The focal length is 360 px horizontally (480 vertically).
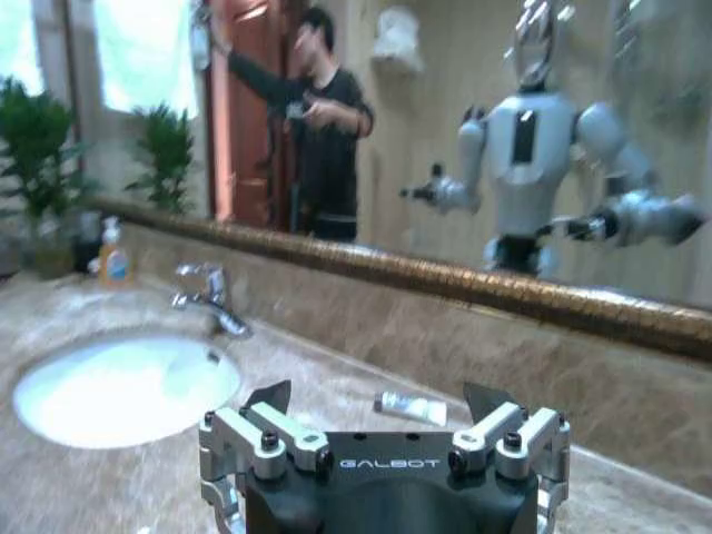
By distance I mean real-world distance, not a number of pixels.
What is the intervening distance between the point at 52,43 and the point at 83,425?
53.07 inches

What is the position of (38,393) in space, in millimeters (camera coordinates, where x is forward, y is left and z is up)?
(639, 569, -156)

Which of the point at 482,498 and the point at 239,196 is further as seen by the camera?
the point at 239,196

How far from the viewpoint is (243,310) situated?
94.3cm

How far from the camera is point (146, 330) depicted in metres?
0.872

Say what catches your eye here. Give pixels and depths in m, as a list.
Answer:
- tube (409, 408): 0.600 m

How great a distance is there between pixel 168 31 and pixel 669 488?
2062mm

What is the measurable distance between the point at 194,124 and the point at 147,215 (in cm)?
78.1

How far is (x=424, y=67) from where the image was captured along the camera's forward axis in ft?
10.238

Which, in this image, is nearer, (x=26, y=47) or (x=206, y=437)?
(x=206, y=437)

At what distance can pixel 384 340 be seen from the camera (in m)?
0.703

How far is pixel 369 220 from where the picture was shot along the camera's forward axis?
2.837 m

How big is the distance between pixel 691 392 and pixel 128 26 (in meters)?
1.994

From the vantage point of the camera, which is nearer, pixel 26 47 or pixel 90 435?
pixel 90 435

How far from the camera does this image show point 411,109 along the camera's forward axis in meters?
3.205

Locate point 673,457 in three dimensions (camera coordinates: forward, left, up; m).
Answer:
(0.460, -0.403, -0.175)

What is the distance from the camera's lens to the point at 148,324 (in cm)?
89.5

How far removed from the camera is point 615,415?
1.615 feet
